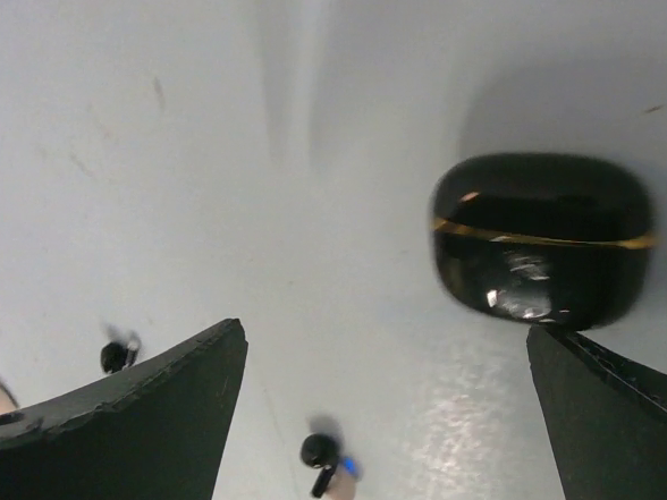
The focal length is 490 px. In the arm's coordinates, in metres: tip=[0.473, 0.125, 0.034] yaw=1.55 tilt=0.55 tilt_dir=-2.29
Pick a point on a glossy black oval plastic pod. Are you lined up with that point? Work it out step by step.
Glossy black oval plastic pod: at (542, 230)
Where the gripper would land: (411, 294)
Offset right in the picture ≈ 0.040 m
Offset up in the picture ≈ 0.043 m
Picture right, in the arm's axes = (cos(yaw), sin(yaw)) = (cos(1.55), sin(1.55)) = (0.021, 1.000)
Picture up, in the arm's axes = (-sin(yaw), cos(yaw)) = (-1.000, 0.021)
Move = offset right · picture right + offset up · picture up = 0.040 · (0.021, 1.000) + 0.043 · (-1.000, 0.021) = (-0.042, 0.041) m
New position = tip + move = (0.473, 0.125) + (-0.042, 0.041) = (0.431, 0.166) m
Length of the move = √((-0.042)² + 0.041²) = 0.059 m
Lined up (within 0.02 m)? 0.059 ≥ 0.02, so no
